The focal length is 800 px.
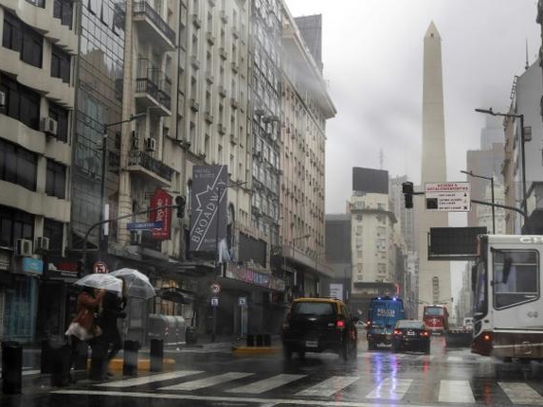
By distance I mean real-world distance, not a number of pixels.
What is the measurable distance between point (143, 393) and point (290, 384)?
9.99ft

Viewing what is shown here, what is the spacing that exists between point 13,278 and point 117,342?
18317 millimetres

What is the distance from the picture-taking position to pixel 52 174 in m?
34.7

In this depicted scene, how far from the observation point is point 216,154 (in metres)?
55.6

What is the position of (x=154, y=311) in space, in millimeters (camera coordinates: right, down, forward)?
(-6409, 5966, 43801)

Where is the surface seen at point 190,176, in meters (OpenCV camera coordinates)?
(-5.08, -1.68, 49.63)

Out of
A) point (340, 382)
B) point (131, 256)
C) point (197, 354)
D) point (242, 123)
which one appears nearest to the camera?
point (340, 382)

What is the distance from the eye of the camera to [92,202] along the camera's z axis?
122 ft

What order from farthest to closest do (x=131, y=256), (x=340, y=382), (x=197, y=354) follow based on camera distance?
(x=131, y=256) > (x=197, y=354) > (x=340, y=382)

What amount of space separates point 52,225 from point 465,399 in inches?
1009

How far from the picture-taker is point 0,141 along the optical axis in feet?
103

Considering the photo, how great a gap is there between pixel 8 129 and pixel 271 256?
42081 millimetres

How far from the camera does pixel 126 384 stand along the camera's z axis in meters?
13.3

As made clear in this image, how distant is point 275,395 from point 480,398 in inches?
127

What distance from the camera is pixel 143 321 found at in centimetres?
3576

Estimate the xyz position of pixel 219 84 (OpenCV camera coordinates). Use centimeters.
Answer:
(-371, -847, 5669)

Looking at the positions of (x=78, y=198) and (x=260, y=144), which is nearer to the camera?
(x=78, y=198)

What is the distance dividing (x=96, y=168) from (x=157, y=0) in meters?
12.6

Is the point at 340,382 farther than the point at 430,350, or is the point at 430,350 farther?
the point at 430,350

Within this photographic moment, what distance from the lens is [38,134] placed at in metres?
33.5

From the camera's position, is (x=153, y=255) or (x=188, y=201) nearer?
(x=153, y=255)

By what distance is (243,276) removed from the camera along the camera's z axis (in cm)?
5699

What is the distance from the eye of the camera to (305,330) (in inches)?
946
